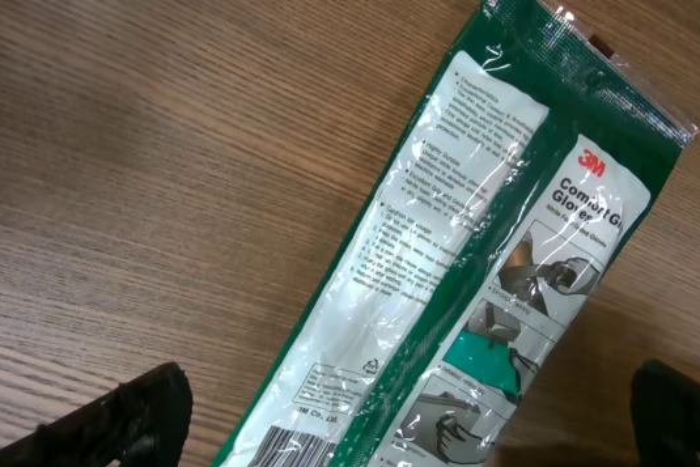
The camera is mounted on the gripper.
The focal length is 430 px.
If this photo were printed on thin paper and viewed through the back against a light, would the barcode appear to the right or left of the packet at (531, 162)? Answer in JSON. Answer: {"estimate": "right"}
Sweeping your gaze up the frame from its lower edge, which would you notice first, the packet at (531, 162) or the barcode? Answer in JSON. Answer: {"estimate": "the barcode"}
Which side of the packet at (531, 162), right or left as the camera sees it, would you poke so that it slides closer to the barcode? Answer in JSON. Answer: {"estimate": "right"}
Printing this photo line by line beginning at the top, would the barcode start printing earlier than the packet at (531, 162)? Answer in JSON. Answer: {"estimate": "no"}
